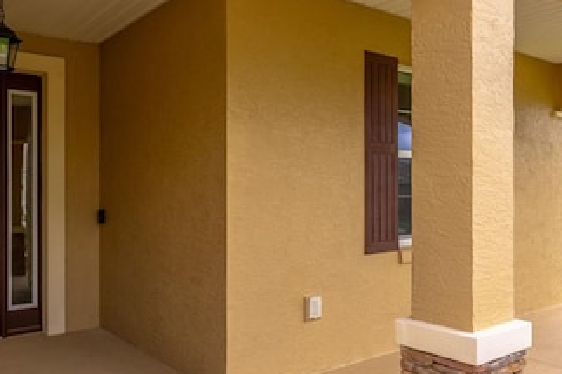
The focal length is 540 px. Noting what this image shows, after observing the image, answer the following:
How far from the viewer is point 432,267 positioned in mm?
2270

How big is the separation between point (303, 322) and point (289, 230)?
71 cm

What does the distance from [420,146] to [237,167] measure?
1.61m

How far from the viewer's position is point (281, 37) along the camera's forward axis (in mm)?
3904

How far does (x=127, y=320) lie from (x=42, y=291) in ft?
3.25

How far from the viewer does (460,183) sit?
7.07 ft

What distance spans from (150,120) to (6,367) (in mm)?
2261

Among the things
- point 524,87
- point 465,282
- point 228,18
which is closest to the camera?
point 465,282

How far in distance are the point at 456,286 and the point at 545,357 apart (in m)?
2.95

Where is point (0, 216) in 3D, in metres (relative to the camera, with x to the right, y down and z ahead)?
(-2.61, 0.28, 5.12)

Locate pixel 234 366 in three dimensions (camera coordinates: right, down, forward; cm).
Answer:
(-31, 122, 362)

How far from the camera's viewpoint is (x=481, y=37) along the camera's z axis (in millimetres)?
2179

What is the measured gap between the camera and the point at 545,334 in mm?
5211

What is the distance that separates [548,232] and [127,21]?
5.28m

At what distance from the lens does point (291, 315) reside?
12.9 ft

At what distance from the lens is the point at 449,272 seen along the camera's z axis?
220 cm

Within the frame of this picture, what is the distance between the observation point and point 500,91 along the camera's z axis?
2227 mm

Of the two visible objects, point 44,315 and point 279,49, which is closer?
point 279,49

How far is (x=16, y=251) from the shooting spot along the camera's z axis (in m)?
5.24

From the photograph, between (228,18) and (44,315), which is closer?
(228,18)

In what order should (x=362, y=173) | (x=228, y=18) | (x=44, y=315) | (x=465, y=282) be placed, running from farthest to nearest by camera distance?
(x=44, y=315) → (x=362, y=173) → (x=228, y=18) → (x=465, y=282)

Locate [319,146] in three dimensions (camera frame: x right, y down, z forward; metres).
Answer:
(0.30, -0.30, 4.11)
